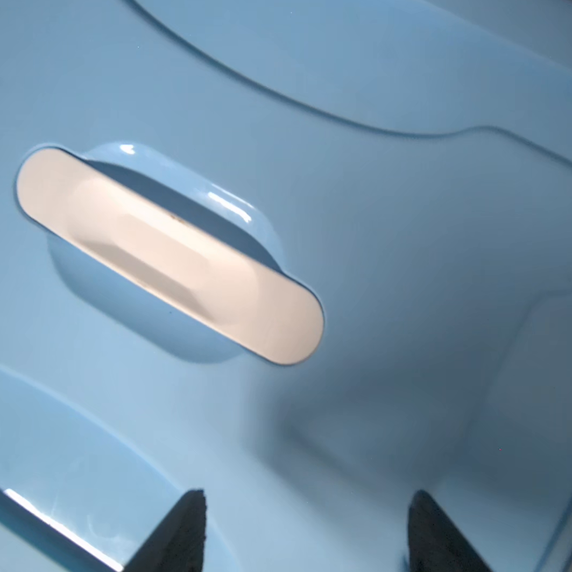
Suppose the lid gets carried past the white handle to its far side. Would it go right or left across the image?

Left.

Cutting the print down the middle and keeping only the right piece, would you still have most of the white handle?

No.

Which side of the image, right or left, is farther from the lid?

Left.

